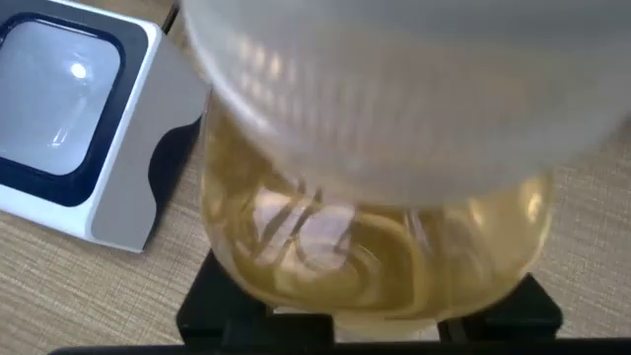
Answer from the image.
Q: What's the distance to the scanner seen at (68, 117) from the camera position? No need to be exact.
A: The depth is 14 centimetres.
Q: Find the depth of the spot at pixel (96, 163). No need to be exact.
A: The camera is 14 centimetres from the spot at pixel (96, 163).
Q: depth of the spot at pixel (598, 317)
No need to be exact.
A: The depth is 16 centimetres.
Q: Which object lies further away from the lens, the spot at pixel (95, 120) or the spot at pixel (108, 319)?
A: I'd go with the spot at pixel (108, 319).
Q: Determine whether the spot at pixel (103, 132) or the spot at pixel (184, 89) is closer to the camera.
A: The spot at pixel (103, 132), I think.
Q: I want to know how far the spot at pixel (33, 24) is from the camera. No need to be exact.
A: 14 centimetres from the camera.
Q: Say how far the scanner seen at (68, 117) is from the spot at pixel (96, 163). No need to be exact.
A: The distance is about 2 centimetres.
